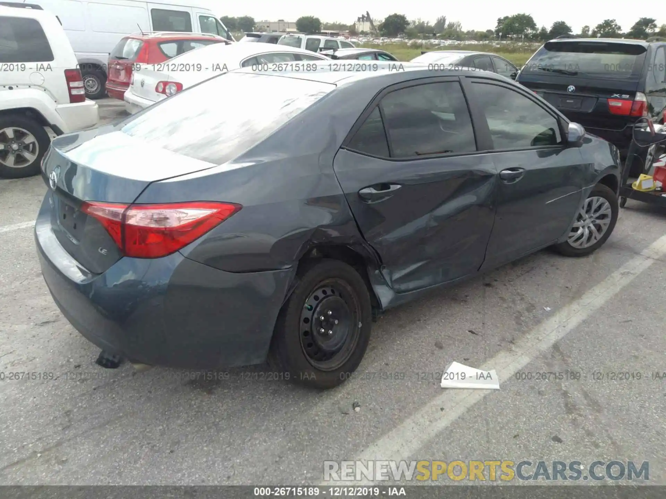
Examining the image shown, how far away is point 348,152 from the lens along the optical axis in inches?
104

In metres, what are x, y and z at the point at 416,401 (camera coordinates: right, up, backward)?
(0.45, -0.81, -2.77)

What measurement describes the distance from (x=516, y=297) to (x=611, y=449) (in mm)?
1554

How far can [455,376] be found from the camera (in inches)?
118

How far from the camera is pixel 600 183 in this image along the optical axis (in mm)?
4484

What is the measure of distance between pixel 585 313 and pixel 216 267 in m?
2.81

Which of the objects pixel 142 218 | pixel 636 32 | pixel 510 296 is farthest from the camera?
pixel 636 32

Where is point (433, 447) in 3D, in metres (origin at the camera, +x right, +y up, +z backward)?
(0.48, -0.94, -2.47)

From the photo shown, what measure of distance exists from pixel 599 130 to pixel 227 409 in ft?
21.3

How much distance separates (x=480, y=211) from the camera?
3293mm

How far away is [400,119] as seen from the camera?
296cm

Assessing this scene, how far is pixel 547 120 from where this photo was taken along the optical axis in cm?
387

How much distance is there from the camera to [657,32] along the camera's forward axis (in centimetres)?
3706

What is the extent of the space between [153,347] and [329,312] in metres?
0.90

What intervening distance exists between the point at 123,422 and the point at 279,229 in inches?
48.7

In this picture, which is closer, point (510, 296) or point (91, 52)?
point (510, 296)

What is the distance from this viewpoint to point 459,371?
3.03 metres

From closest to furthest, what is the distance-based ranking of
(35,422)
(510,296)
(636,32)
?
(35,422)
(510,296)
(636,32)

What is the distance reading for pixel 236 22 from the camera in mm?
65250

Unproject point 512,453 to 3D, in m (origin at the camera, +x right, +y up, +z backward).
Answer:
(0.85, -0.96, -2.45)

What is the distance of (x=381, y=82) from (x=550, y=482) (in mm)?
2174

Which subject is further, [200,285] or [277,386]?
[277,386]

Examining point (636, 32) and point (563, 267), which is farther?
point (636, 32)
